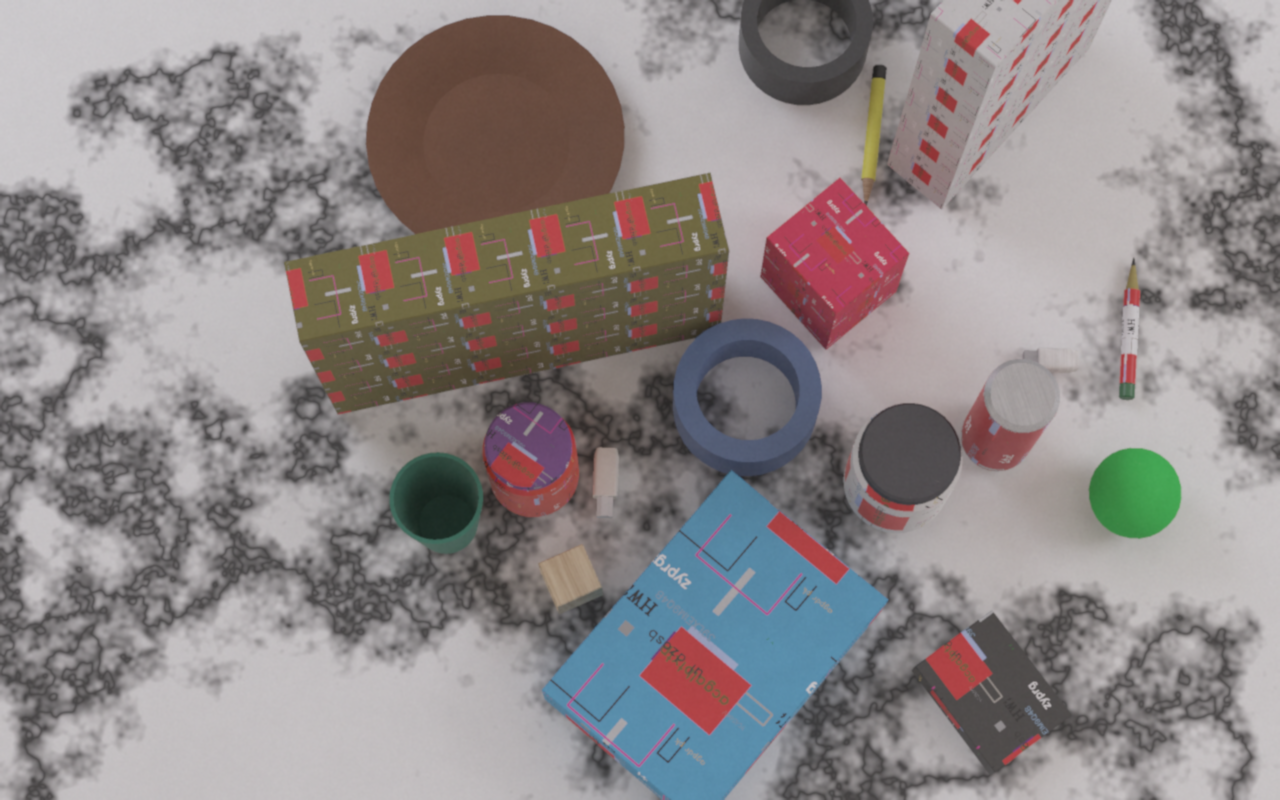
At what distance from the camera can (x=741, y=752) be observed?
65.48 inches

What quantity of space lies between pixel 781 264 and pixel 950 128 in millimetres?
158

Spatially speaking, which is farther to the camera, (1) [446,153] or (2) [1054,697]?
(1) [446,153]

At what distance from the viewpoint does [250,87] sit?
6.054ft

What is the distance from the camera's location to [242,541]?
5.767 ft

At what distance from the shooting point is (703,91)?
1844mm

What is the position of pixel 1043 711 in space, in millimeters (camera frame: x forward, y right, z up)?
(1701, 290, -224)

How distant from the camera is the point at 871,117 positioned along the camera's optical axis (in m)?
1.827

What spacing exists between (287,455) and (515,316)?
24.6 centimetres

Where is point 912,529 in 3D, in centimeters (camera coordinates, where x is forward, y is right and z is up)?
(174.6, 20.1, -9.5)

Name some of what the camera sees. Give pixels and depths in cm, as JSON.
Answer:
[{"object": "box", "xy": [512, 294], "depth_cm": 158.9}]

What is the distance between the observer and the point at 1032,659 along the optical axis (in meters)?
1.735

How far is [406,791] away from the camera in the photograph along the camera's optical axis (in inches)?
67.44

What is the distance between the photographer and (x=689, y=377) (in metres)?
1.738

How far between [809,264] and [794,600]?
9.50 inches

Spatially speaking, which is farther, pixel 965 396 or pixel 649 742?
pixel 965 396

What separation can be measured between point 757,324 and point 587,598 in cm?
23.7
